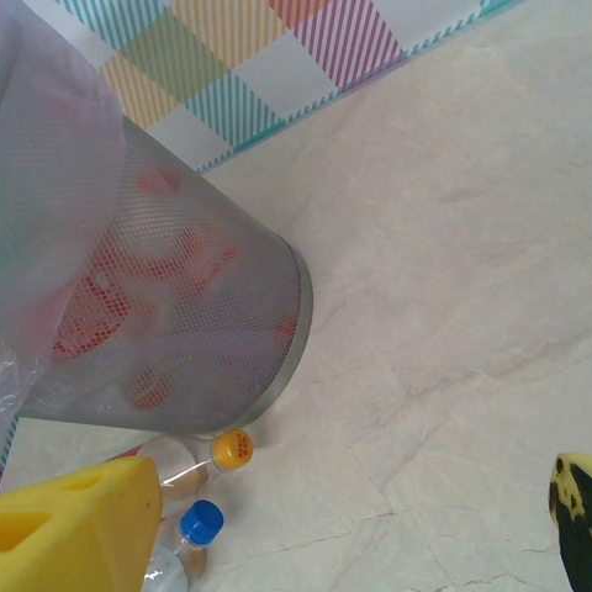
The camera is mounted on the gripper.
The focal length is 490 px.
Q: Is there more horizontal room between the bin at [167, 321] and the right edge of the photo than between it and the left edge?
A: Yes
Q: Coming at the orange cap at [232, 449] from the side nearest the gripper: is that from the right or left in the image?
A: Right
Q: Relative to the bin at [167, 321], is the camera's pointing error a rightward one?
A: Yes
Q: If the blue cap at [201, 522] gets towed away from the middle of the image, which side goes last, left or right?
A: Right
